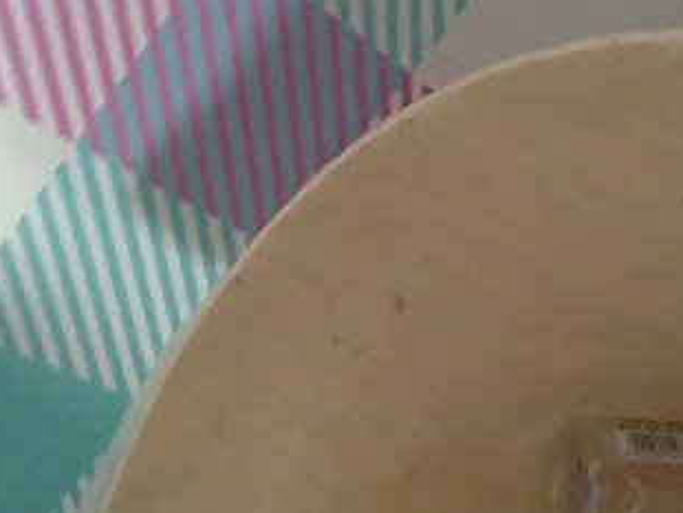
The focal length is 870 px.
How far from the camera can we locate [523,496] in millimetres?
336

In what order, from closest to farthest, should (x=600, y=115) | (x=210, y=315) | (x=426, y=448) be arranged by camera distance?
(x=600, y=115) < (x=210, y=315) < (x=426, y=448)

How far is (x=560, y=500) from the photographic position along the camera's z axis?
0.333m

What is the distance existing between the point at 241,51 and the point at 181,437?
128mm

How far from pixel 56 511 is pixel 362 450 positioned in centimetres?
16.4

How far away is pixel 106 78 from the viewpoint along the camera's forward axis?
11.18 inches

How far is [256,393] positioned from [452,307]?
0.068 m

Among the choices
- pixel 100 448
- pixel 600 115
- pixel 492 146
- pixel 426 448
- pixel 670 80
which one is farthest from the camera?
pixel 100 448

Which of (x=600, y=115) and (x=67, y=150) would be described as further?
(x=67, y=150)

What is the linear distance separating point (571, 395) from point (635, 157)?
12.4 centimetres

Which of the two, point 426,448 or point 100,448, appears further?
point 100,448

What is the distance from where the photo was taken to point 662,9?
33.7 cm

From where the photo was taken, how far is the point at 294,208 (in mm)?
250

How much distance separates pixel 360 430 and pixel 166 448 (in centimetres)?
6.7

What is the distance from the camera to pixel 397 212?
0.831 ft

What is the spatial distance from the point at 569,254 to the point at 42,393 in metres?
0.213

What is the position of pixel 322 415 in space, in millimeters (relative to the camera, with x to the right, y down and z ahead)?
(-6, 51, 288)

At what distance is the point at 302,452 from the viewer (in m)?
0.288

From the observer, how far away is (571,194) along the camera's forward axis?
24.1cm

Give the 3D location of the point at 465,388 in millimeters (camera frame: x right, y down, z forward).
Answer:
(43, 45, 307)

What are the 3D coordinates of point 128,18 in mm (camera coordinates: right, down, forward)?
(-69, -78, 275)

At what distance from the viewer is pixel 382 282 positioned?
0.272 m
